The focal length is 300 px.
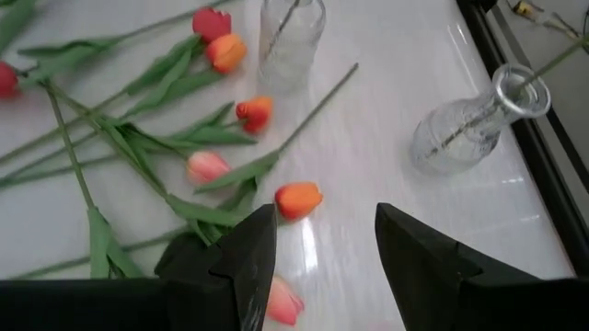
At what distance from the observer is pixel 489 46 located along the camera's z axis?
42.8cm

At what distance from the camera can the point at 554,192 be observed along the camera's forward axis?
356 millimetres

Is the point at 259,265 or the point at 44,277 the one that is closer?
the point at 259,265

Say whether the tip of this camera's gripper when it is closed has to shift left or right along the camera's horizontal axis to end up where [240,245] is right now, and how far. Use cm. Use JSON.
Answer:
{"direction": "left", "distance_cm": 2.5}

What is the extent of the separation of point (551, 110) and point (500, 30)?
1.924 ft

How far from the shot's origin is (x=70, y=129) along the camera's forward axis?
0.29 m

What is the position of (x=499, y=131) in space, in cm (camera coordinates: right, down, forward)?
(18.2, -3.2, 27.1)

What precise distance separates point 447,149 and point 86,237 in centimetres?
35.1

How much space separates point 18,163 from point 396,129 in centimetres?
39.1

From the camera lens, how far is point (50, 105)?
0.988 ft

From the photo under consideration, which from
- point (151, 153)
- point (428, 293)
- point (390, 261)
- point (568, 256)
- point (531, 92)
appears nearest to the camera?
point (428, 293)

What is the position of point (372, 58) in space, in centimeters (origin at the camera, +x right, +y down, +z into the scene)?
(9.8, -14.6, 40.2)

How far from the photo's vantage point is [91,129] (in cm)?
29.8

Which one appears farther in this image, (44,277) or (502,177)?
(502,177)

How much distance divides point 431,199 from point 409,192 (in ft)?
0.09

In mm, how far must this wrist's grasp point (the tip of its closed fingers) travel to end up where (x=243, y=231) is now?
38

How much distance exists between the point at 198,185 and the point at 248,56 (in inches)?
6.82

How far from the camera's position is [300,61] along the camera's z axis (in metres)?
0.31

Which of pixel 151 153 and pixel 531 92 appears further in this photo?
pixel 151 153

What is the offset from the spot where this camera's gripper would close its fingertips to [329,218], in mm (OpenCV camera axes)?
(20, 34, 199)

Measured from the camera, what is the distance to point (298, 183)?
0.29 meters

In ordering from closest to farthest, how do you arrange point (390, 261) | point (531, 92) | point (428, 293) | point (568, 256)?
1. point (428, 293)
2. point (390, 261)
3. point (531, 92)
4. point (568, 256)

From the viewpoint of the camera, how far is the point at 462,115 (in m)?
0.28

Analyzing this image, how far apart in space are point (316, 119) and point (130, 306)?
12.74 inches

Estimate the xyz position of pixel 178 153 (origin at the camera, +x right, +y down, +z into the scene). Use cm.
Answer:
(-12.2, -1.4, 30.1)

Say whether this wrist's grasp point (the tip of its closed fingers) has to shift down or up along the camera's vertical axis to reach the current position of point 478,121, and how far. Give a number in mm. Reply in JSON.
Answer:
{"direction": "up", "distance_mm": 59}

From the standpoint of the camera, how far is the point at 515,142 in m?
0.39
